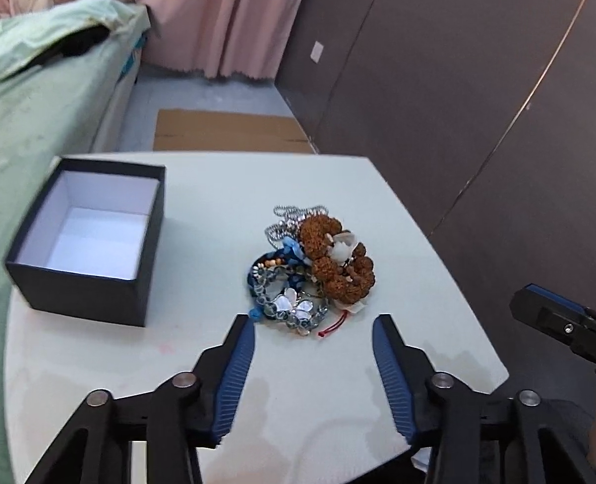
Identify the one closer to the camera: the white table at <129, 364> or the spot at <138, 426>.
Answer:
spot at <138, 426>
How far is the spot at <226, 119> from where the picture was taken? Answer in cm. A rough figure will do. Leave out the unit.
Answer:
132
Judging by depth only, is the spot at <192, 413> nearer to the viewer than the spot at <82, 264>? (yes/no)
Answer:
Yes
The spot at <333, 210> is how far from the camera? Answer in cm. A rough figure will do. Leave out the unit.
Answer:
35
Compare the depth of the spot at <564, 331> and the spot at <74, 402>. Which is farther?
Answer:
spot at <74, 402>
